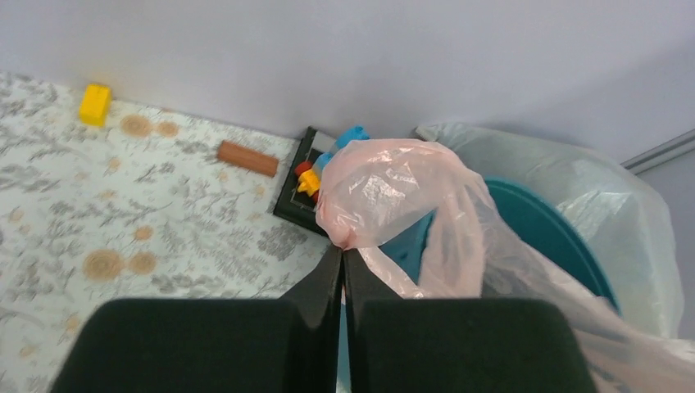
Trading the positions of the yellow block located at <94, 104> and the brown stick located at <247, 158>, which of them, the yellow block located at <94, 104> or the brown stick located at <247, 158>, moves to the right? the yellow block
If I flick the yellow block located at <94, 104> sideways toward whichever left-or-right border of the image is farthest, does it go right or left? right
